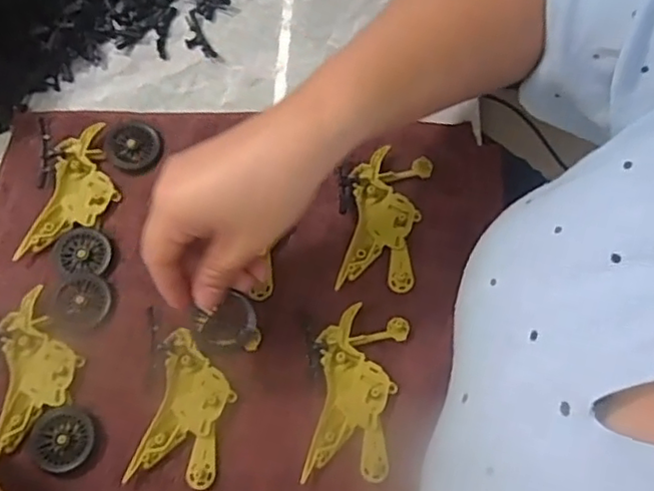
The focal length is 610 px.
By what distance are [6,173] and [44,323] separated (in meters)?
0.12

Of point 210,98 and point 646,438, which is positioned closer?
point 646,438

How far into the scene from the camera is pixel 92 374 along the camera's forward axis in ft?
1.25

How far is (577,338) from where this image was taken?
0.843ft

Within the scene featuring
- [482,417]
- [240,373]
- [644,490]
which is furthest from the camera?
[240,373]

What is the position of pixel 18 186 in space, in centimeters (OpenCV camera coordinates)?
(-21.6, -4.1, 43.3)

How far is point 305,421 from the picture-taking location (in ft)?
1.20

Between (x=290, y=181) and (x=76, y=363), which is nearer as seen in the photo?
(x=290, y=181)

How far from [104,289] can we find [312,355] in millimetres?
141

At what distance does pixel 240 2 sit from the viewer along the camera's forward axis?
19.75 inches

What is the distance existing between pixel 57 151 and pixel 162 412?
0.644ft

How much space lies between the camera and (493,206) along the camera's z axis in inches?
16.40

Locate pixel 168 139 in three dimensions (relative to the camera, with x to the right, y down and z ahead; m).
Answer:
(-0.114, -0.076, 0.444)

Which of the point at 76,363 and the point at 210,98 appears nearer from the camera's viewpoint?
the point at 76,363

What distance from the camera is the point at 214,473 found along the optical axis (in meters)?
0.36

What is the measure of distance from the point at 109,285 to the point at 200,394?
0.313 feet

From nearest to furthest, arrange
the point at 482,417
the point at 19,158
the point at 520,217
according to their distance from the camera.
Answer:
1. the point at 482,417
2. the point at 520,217
3. the point at 19,158

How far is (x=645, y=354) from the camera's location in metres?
0.23

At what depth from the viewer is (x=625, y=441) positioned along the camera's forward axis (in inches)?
8.75

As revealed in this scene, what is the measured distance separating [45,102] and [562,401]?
41.4cm

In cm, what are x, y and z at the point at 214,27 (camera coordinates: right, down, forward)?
(-9.0, -17.5, 49.4)

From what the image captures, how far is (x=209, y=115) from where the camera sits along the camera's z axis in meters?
0.46

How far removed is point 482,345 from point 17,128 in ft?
1.20
